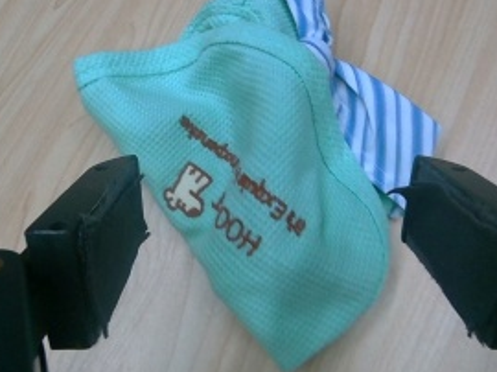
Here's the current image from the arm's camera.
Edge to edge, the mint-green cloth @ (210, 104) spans 4 inches.
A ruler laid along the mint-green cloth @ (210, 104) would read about 6 inches.
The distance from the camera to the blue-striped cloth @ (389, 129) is 7 inches.
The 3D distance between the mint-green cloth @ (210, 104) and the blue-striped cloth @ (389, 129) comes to 3 inches.
